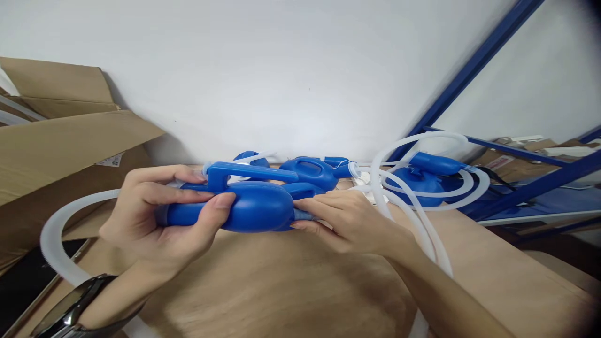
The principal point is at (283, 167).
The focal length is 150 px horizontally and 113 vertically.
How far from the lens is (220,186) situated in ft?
0.425

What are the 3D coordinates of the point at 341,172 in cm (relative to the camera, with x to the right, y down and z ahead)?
(18.0, 2.0, 45.3)

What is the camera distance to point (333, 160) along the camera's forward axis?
61.2 cm

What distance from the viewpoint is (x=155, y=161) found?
1.798ft

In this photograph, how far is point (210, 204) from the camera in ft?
0.361

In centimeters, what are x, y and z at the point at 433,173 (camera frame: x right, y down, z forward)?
(46.2, 2.5, 44.8)

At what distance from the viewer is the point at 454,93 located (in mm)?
484

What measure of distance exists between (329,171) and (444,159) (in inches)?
12.98

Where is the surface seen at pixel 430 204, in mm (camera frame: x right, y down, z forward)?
(443, 149, 440)

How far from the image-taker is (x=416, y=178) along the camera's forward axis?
495 millimetres

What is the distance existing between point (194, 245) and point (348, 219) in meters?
0.136

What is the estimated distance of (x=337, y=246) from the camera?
0.154 meters

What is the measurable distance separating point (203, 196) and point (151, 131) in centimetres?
48.3

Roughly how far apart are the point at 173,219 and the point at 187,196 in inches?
1.46

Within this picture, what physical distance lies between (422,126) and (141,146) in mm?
1045

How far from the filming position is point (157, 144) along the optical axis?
51.2 cm

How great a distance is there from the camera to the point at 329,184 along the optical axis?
452 millimetres
